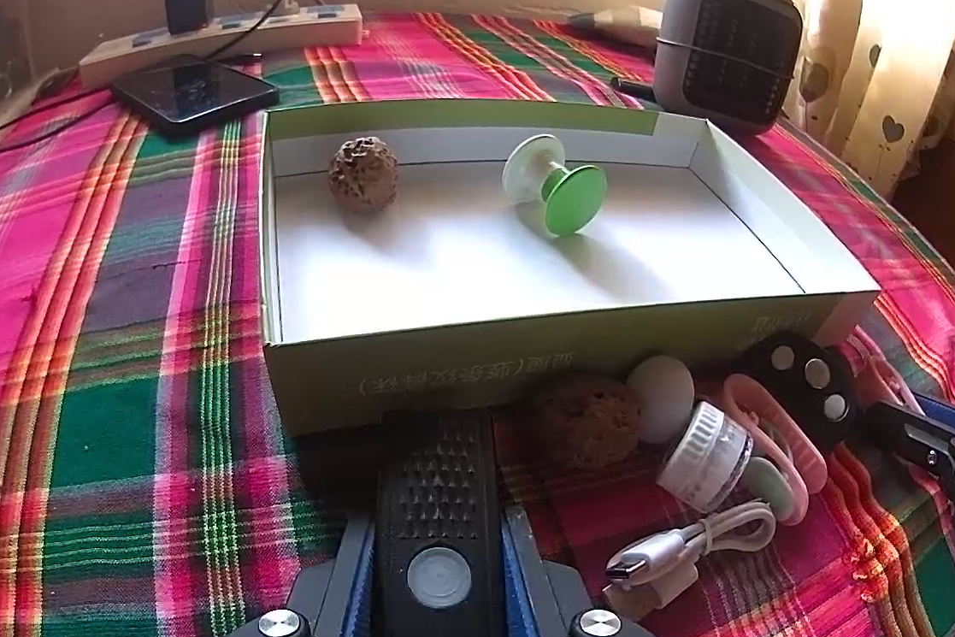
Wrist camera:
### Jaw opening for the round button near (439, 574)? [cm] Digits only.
1.3

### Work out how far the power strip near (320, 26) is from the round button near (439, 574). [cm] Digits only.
43.4

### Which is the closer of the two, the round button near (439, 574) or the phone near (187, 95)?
round button

